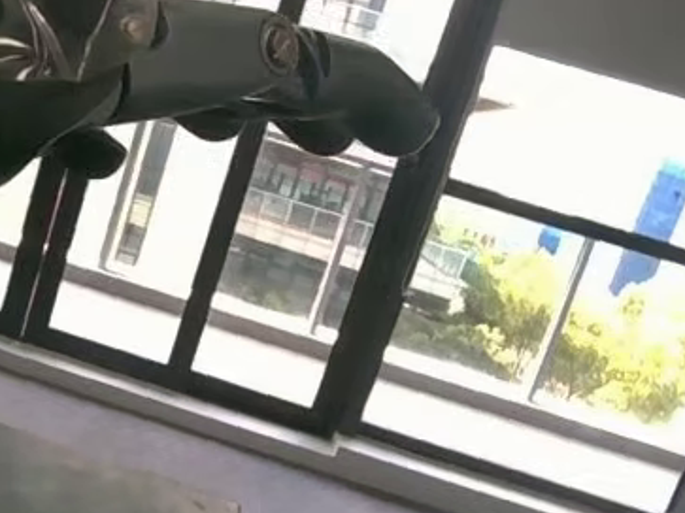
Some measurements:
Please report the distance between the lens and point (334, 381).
About 2640 mm.
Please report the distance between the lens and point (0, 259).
About 2308 mm.
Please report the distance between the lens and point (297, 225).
About 2553 mm.
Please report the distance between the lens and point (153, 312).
About 2455 mm.
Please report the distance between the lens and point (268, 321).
About 2572 mm.
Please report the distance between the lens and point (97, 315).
About 2421 mm.
